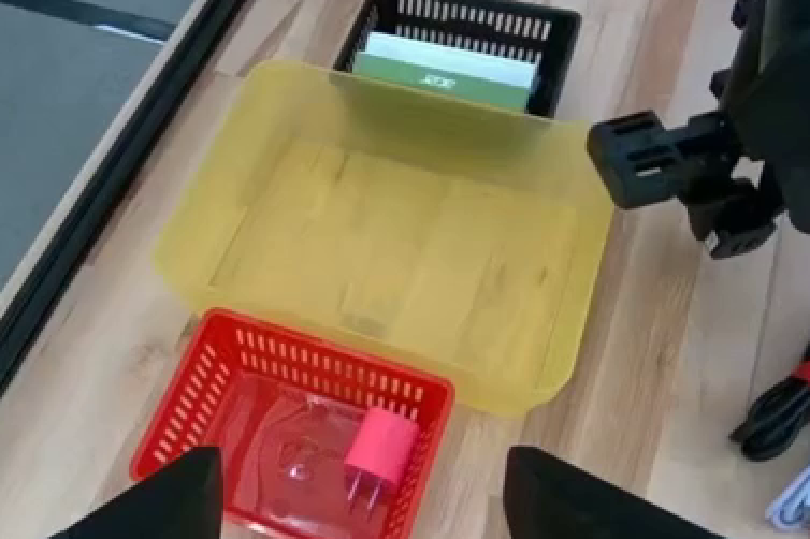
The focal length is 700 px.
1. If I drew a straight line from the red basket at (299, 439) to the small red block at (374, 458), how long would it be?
Around 5.9 centimeters, point to point.
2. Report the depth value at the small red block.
39.4 centimeters.
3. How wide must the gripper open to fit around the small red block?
I'd say 3.2 centimeters.
